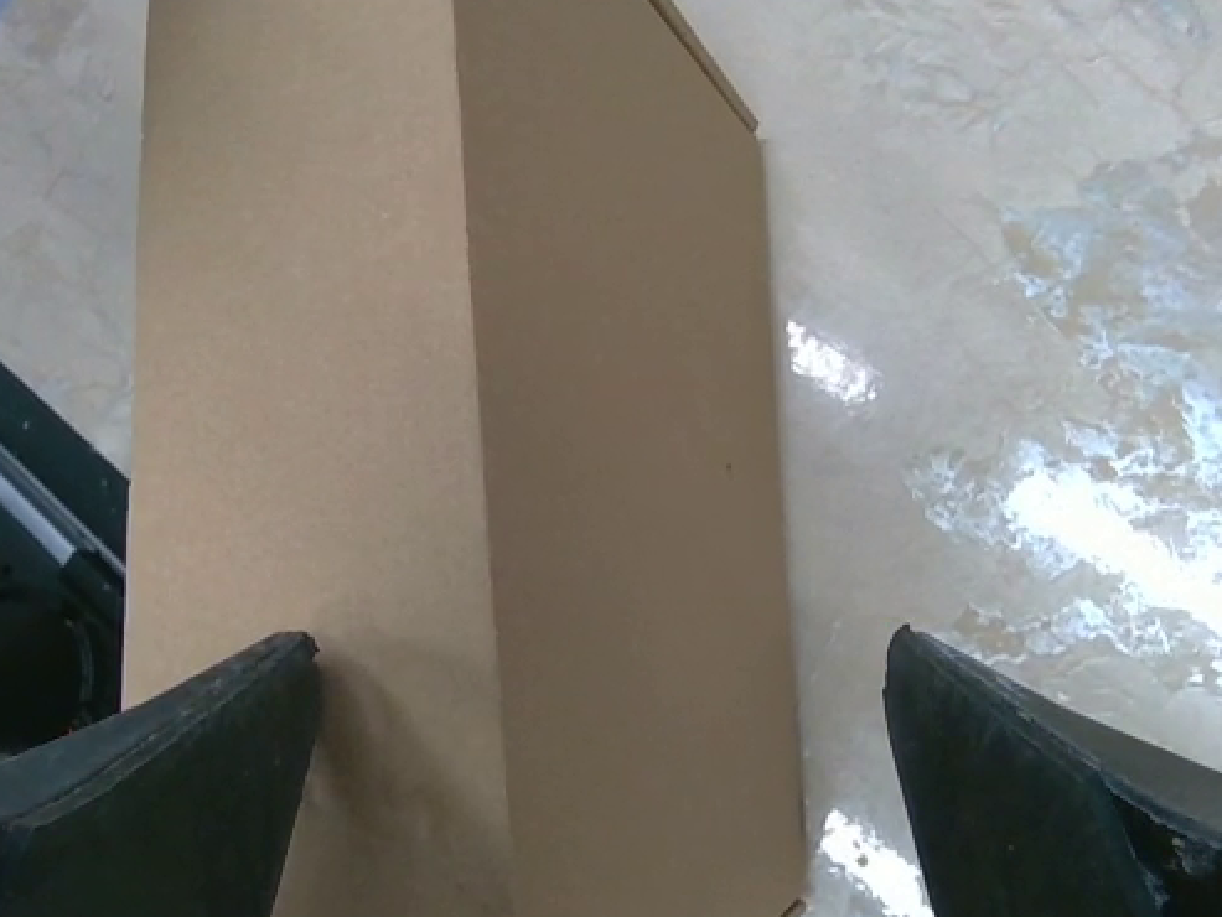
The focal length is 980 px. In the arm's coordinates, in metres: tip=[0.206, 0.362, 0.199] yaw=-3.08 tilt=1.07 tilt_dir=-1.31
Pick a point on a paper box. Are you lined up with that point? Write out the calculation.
Paper box: pixel (457, 437)
Spot straight below the gripper: (801, 669)
Gap right in the image ~ -0.020 m
Gap up in the image ~ 0.032 m
Image right, in the arm's axes = (cos(yaw), sin(yaw)) = (cos(-3.08), sin(-3.08)) = (-0.998, -0.062)
Image up, in the arm's axes = (-sin(yaw), cos(yaw)) = (0.062, -0.998)
Move = gap right * image right + gap up * image up = -0.020 * (-0.998, -0.062) + 0.032 * (0.062, -0.998) = (0.022, -0.031) m
New position = tip + move = (0.206, 0.362) + (0.022, -0.031) = (0.228, 0.331) m
Length of the move = sqrt(0.022**2 + (-0.031)**2) = 0.038 m
Lined up (within 0.02 m)? 0.038 >= 0.02, so no
